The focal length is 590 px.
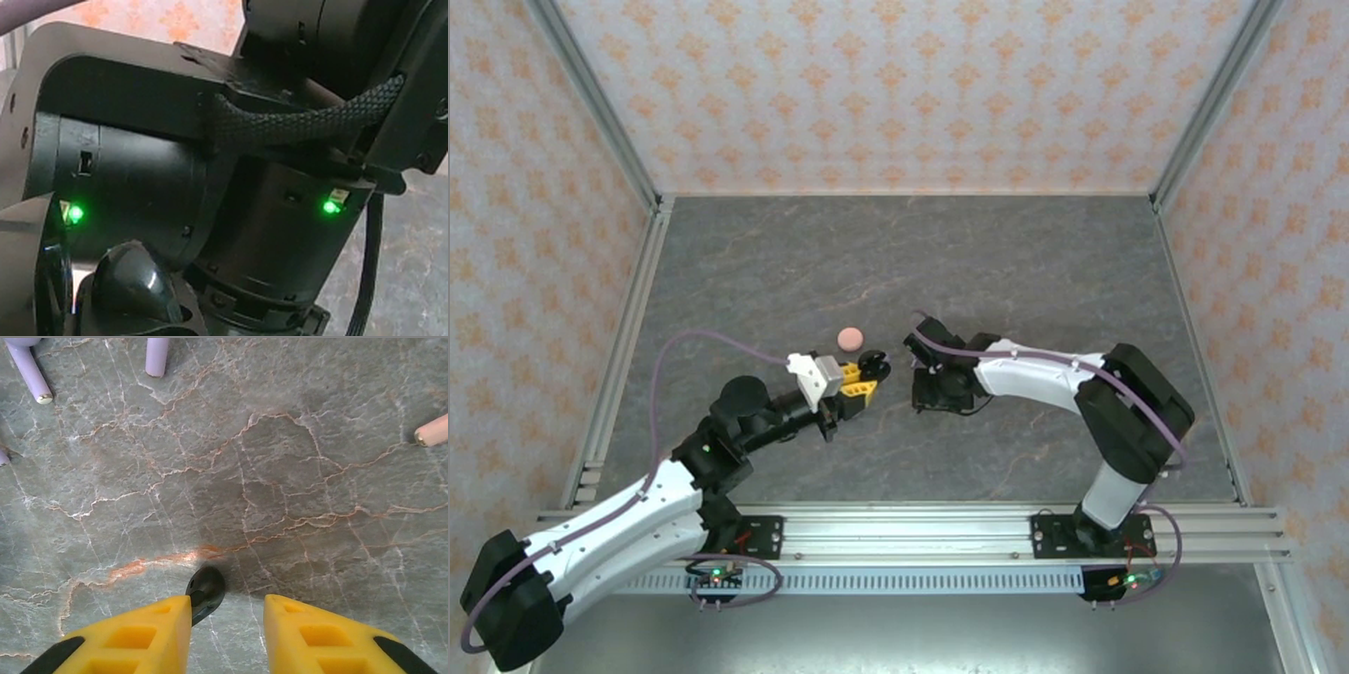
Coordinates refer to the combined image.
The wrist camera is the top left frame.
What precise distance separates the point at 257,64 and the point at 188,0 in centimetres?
60.7

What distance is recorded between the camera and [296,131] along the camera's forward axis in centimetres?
16.5

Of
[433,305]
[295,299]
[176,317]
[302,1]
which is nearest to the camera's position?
[176,317]

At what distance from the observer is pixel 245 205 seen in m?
0.195

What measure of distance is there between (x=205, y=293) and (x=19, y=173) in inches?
3.31

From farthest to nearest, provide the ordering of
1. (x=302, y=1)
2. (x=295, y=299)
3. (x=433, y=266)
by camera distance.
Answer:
1. (x=433, y=266)
2. (x=295, y=299)
3. (x=302, y=1)

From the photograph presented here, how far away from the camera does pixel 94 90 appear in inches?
5.89

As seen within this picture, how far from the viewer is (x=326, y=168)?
0.636 ft

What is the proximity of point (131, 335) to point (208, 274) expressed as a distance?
0.124 meters

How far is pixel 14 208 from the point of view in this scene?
86 millimetres

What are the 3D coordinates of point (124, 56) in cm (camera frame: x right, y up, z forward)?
(-2.6, 3.0, 15.6)

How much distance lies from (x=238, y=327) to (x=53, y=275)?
5.15 inches

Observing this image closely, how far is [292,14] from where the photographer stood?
0.185m

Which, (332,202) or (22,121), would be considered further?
(332,202)

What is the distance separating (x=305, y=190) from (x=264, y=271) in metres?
0.031

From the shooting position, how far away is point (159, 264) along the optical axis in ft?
0.312

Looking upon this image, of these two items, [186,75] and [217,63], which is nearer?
[186,75]

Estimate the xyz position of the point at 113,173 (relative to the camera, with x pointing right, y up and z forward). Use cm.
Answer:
(-3.0, -0.2, 15.6)

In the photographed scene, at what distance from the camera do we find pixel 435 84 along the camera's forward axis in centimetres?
16.1

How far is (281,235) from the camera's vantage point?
193 mm

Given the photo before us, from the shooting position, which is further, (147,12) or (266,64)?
(147,12)

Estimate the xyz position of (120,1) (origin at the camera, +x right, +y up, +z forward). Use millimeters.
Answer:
(-145, 230, 822)

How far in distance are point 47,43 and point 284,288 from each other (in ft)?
0.361
